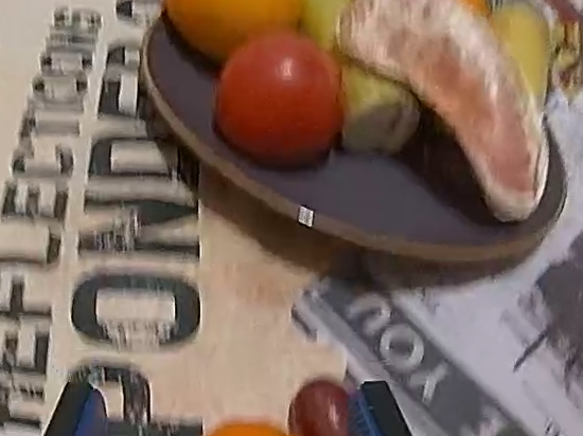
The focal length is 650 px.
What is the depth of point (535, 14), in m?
0.295
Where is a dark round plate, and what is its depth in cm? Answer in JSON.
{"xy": [385, 204], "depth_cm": 24.5}
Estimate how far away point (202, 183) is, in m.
0.241
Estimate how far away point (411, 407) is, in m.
0.197
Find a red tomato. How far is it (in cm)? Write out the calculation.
Pixel: (279, 89)
Edge pixels: (278, 31), (278, 165)
Apparent span = 165 - 31 = 134 px
Real span ~ 4.9 cm
Depth = focal length * real span / apparent span = 650 * 4.9 / 134 = 23.8 cm
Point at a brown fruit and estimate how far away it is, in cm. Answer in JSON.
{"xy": [320, 404], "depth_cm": 17.8}
